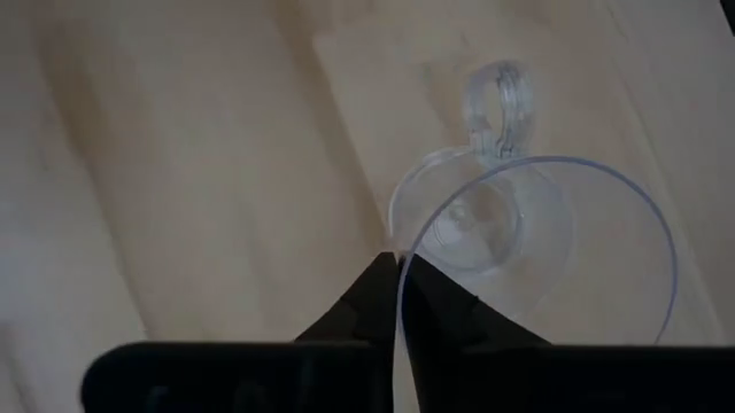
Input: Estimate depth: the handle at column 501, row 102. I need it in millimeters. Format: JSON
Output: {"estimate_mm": 187}
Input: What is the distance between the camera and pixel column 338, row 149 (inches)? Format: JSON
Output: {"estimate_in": 7.5}
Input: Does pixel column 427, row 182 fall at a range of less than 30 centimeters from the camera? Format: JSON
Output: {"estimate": true}
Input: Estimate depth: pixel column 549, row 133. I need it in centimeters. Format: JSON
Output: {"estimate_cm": 18.7}
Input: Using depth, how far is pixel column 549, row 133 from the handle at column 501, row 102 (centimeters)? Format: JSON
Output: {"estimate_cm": 2.9}
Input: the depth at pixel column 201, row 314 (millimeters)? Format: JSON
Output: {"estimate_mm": 193}
